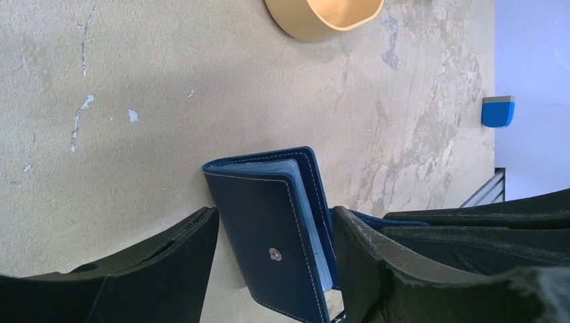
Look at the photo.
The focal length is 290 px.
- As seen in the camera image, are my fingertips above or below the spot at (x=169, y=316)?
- In the camera image, the fingertips are above the spot at (x=169, y=316).
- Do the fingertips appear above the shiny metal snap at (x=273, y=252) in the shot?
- Yes.
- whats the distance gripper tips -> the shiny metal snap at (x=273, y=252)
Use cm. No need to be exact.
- It measures 4 centimeters.
